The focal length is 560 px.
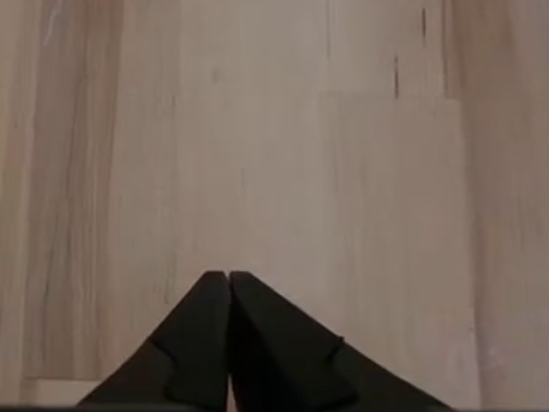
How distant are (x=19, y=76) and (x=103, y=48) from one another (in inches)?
1.14

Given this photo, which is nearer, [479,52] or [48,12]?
[48,12]

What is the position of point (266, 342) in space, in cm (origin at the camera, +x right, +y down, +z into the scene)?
(-0.1, 1.9, 7.6)

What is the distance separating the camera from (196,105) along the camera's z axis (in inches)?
7.09

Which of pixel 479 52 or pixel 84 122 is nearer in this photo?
pixel 84 122

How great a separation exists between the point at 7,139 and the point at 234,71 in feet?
0.253

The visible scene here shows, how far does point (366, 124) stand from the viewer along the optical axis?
189 mm

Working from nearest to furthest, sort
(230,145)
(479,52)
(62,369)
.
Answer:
(62,369), (230,145), (479,52)

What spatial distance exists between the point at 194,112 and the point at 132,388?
5.12 inches

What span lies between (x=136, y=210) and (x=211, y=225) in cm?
2.4

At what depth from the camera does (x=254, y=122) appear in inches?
7.19

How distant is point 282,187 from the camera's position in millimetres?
181

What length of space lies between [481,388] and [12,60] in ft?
0.594

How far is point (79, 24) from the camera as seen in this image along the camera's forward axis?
6.99 inches

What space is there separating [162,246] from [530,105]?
0.132m

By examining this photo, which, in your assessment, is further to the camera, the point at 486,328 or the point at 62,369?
the point at 486,328

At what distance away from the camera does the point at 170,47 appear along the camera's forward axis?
0.597 feet

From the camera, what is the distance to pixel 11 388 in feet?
0.509

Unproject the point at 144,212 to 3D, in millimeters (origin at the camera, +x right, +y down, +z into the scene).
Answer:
(-41, 2, 171)

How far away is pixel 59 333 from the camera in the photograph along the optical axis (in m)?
0.160

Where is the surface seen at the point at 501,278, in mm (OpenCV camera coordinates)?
(70, 23, 188)

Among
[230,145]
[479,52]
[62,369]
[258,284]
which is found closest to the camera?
[258,284]

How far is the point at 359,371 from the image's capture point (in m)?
0.069
